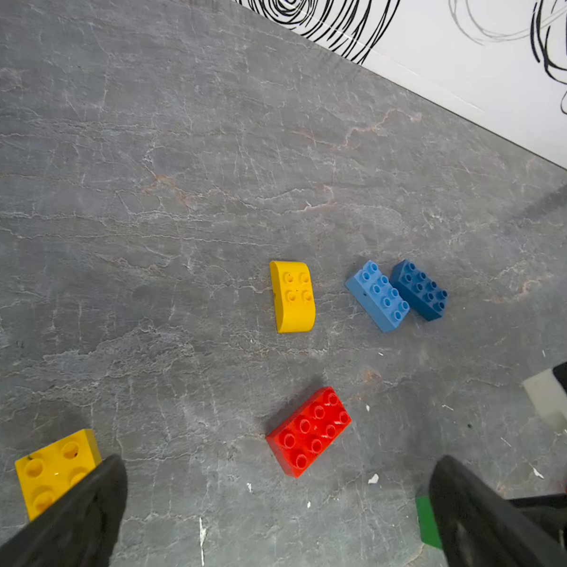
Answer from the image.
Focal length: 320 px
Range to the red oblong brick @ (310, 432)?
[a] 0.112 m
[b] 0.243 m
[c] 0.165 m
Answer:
[b] 0.243 m
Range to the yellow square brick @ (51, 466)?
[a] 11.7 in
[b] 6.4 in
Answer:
[b] 6.4 in
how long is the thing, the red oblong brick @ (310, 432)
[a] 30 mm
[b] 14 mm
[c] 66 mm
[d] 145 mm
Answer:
[c] 66 mm
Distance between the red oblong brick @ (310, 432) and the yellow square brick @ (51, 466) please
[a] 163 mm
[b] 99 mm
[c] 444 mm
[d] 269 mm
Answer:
[a] 163 mm
